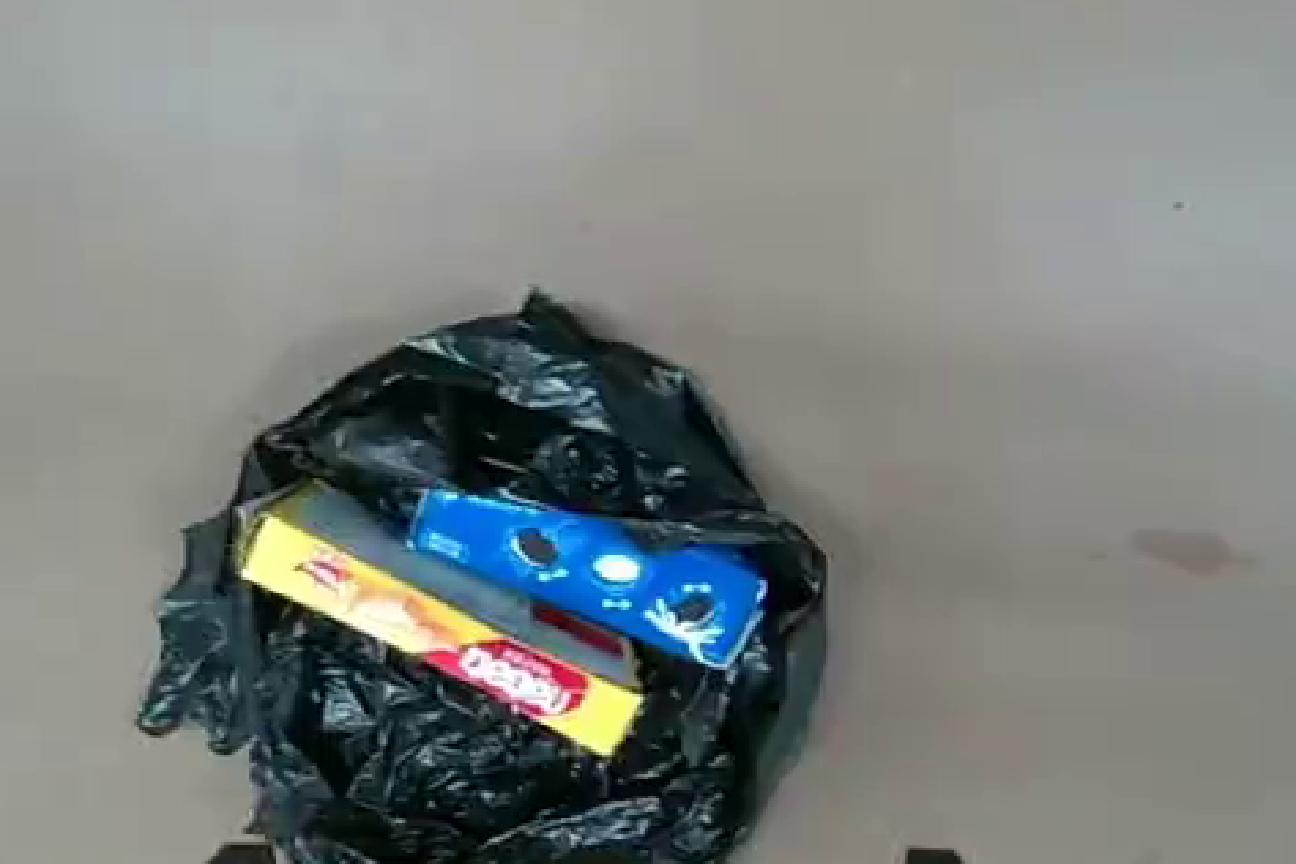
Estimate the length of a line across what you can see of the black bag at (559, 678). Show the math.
Real size ≈ 32.4 cm
Endpoints: (238, 476), (763, 807)
Size in the image = √((763 - 238)² + (807 - 476)²) = 621 px
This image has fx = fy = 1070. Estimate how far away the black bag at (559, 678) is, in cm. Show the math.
Depth = focal length × real size / size in the image = 1070 × 32.4 / 621 = 55.8 cm
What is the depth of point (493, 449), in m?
0.483
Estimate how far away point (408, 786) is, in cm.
62.3
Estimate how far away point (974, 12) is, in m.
0.520
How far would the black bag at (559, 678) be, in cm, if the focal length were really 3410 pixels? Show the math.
Depth = focal length × real size / size in the image = 3410 × 32.4 / 621 = 177.9 cm
